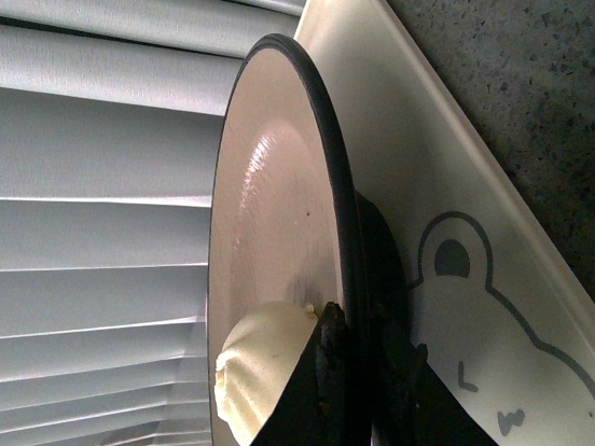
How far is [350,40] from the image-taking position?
0.21 metres

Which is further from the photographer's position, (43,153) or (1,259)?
(1,259)

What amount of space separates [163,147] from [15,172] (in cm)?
11.1

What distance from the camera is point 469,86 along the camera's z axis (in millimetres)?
139

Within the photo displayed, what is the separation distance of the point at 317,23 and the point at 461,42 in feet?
0.37

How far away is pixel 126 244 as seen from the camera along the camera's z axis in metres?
0.45

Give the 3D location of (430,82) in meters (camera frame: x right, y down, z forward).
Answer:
(0.044, -0.047, 0.140)

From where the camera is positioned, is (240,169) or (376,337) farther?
(240,169)

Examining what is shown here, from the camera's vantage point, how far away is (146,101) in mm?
298

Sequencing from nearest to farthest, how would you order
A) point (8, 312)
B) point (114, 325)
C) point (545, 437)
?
point (545, 437), point (8, 312), point (114, 325)

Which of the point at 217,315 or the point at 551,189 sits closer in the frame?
the point at 551,189

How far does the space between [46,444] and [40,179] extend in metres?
0.90

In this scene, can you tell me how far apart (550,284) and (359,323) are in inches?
1.94

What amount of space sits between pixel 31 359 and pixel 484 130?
689 millimetres

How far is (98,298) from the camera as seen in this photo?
551mm

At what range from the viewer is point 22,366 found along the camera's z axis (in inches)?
24.38

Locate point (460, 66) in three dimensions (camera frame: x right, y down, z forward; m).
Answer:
(0.055, -0.053, 0.143)

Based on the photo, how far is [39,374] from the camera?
643 mm

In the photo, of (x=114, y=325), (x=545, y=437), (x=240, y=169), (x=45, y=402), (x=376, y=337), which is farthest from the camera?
(x=45, y=402)

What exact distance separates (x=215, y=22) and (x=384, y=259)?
0.19 metres

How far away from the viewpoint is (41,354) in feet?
2.02

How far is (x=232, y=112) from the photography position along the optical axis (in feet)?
0.69

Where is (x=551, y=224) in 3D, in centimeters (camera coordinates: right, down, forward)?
(6.6, 0.0, 10.9)
